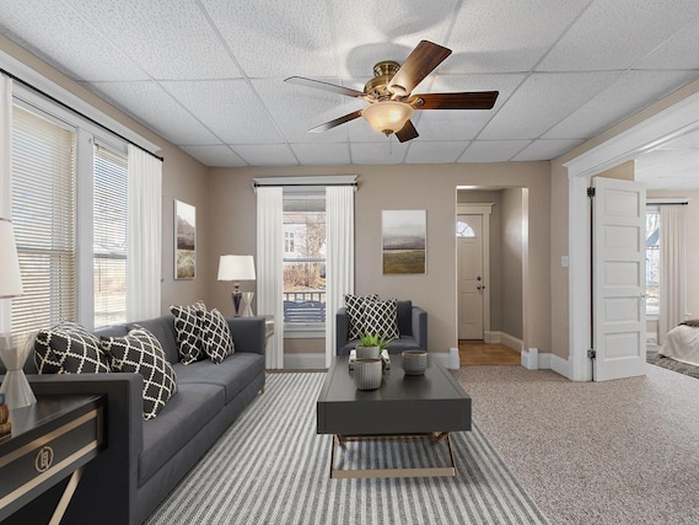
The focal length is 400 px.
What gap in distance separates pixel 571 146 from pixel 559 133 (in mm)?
649

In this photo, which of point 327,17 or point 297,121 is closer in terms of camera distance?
point 327,17

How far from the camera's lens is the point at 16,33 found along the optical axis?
2312mm

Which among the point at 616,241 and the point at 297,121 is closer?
the point at 297,121

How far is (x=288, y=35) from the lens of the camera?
7.56 ft

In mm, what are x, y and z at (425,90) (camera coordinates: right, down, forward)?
(572, -1291, 3027)

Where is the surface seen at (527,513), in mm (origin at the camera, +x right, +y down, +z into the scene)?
(903, 1270, 2037)

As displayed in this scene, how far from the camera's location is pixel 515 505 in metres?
2.10

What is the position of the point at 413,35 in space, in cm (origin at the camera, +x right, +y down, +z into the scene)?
(36, -129, 230)

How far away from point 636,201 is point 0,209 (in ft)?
18.8

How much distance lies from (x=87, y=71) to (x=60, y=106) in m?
0.29

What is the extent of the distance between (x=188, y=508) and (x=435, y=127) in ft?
11.3

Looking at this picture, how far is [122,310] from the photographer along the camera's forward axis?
3.44 meters

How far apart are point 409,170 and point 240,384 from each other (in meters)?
3.35

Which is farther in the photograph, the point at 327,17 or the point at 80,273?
the point at 80,273

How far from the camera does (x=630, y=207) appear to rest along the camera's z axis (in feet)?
15.0

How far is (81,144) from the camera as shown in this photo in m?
2.98

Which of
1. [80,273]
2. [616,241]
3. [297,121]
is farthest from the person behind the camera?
[616,241]

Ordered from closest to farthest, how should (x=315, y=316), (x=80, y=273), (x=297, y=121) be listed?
1. (x=80, y=273)
2. (x=297, y=121)
3. (x=315, y=316)

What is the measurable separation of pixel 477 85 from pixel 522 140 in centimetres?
158

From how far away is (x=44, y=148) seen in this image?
270cm

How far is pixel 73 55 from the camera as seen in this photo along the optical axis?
254 cm

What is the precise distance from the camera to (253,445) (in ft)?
9.37
